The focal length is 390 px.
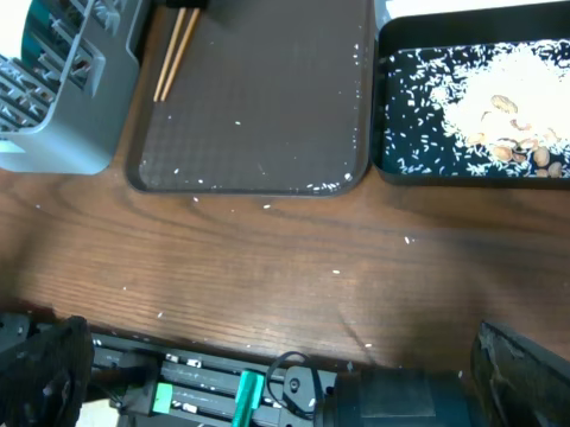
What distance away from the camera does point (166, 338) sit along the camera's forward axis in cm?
40.2

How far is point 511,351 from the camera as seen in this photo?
0.263 ft

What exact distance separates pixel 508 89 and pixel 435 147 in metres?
0.094

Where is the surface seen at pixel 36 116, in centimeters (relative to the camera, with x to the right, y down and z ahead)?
(-35.3, -13.7, 53.4)

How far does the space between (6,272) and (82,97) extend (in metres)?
0.248

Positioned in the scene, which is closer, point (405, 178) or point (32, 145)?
point (405, 178)

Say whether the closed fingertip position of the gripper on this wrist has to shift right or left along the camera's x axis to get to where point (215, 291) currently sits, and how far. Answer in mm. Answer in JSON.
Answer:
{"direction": "left", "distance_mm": 71}

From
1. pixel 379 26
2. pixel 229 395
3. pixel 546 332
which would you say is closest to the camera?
pixel 546 332

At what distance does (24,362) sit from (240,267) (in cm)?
33.4

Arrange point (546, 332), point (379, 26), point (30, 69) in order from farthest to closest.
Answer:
point (30, 69)
point (379, 26)
point (546, 332)

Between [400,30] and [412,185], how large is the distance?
6.97 inches

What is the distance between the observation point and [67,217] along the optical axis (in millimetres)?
490

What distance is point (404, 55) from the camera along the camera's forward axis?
17.07 inches

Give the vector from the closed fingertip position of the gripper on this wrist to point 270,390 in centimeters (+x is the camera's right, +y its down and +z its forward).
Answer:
(-1.1, 12.6, 25.3)

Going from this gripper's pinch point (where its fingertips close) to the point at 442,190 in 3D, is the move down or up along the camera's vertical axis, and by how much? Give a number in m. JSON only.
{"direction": "up", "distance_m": 0.057}

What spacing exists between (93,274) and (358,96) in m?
0.371

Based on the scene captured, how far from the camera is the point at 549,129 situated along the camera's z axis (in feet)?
1.195

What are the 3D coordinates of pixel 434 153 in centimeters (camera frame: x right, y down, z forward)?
(14.9, -6.0, 38.7)

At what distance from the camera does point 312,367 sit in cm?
34.2

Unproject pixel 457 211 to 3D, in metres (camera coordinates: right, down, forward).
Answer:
(0.163, -0.002, 0.366)

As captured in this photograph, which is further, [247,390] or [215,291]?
[215,291]

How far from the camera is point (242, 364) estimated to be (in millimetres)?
365

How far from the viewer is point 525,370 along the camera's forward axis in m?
0.076

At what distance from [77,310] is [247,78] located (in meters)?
0.345

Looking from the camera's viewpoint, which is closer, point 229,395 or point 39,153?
point 229,395

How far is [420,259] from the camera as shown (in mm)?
361

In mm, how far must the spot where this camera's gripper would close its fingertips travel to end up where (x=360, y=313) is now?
281
